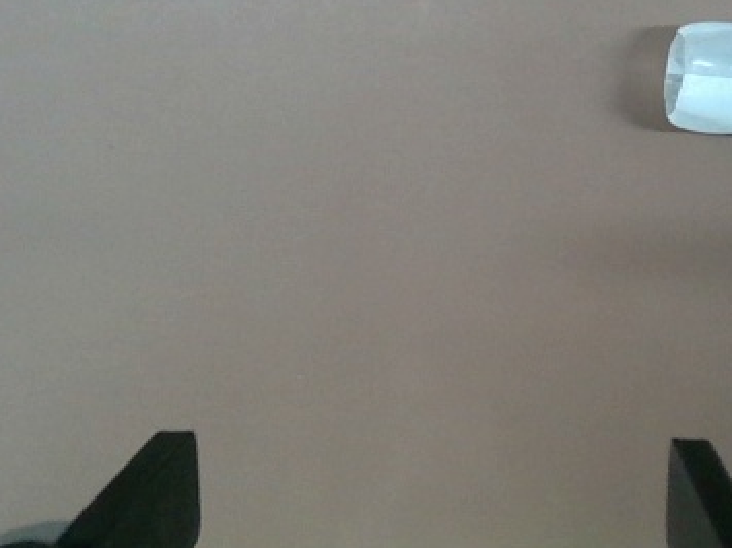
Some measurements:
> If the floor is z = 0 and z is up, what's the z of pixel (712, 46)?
6.5 centimeters
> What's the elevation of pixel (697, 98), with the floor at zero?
7.0 centimeters
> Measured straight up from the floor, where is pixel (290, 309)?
0.0 centimeters
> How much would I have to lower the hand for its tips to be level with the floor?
44.9 centimeters
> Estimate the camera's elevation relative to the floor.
59.6 centimeters
